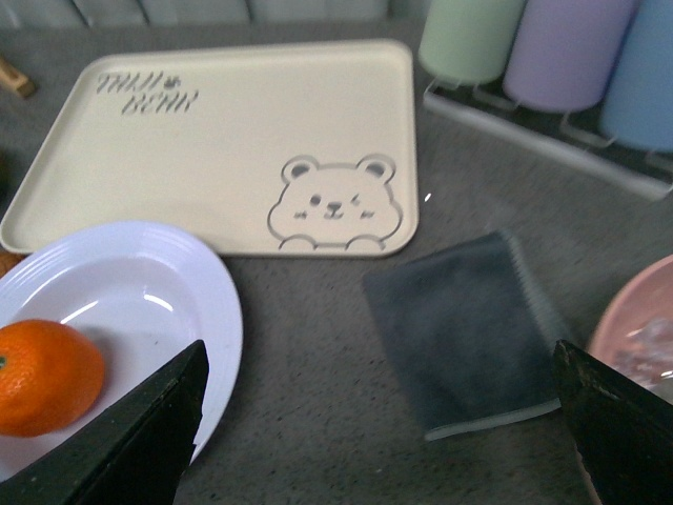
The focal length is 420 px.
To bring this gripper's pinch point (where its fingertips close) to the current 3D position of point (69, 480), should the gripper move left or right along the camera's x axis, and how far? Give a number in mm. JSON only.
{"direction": "left", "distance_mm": 47}

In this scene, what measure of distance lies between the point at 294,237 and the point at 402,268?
0.096m

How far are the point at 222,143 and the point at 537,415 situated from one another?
0.359 m

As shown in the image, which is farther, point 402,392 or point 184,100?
point 184,100

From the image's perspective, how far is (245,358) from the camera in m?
0.312

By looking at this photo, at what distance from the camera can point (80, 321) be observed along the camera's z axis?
1.085ft

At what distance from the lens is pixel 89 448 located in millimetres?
66

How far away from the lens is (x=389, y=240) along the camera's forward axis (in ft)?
1.129

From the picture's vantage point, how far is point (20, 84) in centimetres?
48.5

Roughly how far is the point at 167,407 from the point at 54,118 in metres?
0.524

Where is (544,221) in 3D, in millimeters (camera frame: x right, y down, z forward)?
(170, -30, 342)

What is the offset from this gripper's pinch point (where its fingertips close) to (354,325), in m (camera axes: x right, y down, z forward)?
(0.005, 0.029, 0.214)

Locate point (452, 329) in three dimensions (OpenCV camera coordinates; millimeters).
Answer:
(82, 51, 296)

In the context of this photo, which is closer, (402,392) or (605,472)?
(605,472)

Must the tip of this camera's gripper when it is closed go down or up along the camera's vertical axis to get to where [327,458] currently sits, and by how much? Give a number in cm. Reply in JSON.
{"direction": "down", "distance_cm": 10.9}

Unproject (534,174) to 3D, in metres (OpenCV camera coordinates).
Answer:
(0.174, -0.074, 0.367)

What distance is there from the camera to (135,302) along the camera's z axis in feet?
1.106

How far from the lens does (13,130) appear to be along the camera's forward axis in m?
0.469

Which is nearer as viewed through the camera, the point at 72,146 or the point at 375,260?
the point at 375,260

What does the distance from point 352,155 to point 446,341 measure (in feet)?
0.640

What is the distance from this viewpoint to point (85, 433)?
0.228ft

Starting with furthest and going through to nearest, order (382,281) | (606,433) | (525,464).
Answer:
(382,281) > (525,464) > (606,433)

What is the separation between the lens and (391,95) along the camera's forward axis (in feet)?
1.414

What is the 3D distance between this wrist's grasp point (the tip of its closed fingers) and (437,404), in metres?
0.201

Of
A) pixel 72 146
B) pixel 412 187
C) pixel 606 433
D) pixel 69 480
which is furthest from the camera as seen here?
pixel 72 146

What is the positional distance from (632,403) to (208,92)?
48.4 centimetres

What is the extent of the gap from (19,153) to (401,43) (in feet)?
1.442
